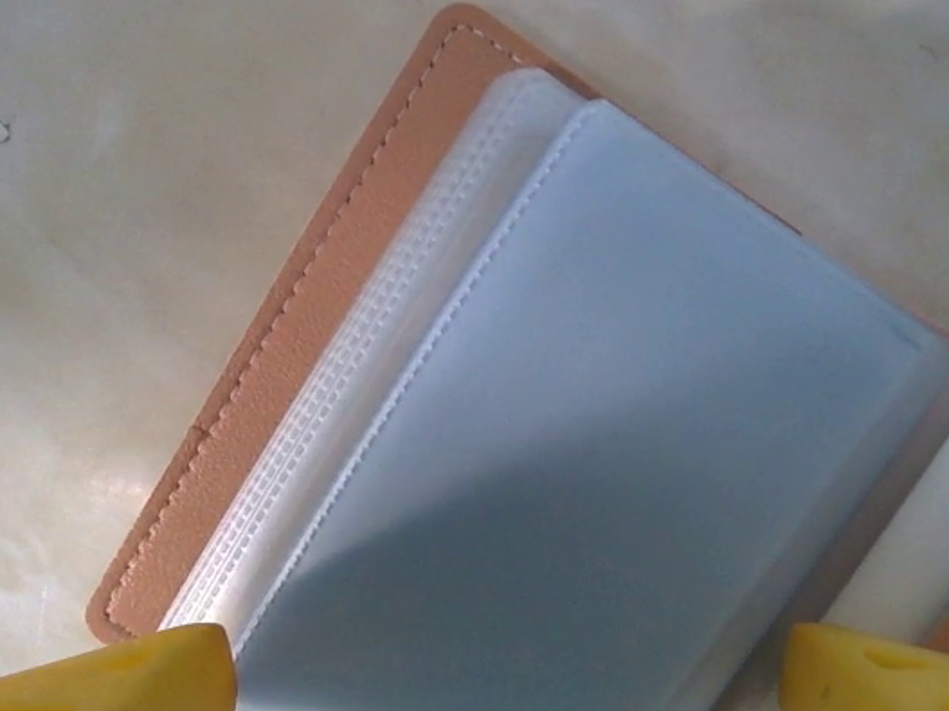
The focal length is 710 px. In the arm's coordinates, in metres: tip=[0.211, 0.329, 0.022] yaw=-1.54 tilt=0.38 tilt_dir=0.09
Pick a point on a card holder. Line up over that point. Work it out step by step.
Card holder: pixel (595, 459)
Spot straight below the gripper: (509, 660)
Offset right in the picture: about 0.012 m
Offset up in the picture: about 0.027 m
Picture right, in the arm's axes = (cos(yaw), sin(yaw)) = (cos(-1.54), sin(-1.54)) = (0.031, -1.000)
Picture up, in the arm's axes = (-sin(yaw), cos(yaw)) = (1.000, 0.031)
Move = offset right * picture right + offset up * picture up = 0.012 * (0.031, -1.000) + 0.027 * (1.000, 0.031) = (0.027, -0.011) m
Goal = tip + move = (0.211, 0.329) + (0.027, -0.011) = (0.238, 0.318) m
Distance to move = sqrt(0.027^2 + (-0.011)^2) = 0.029 m
Lined up before the move (within 0.02 m)? 0.029 >= 0.02, so no
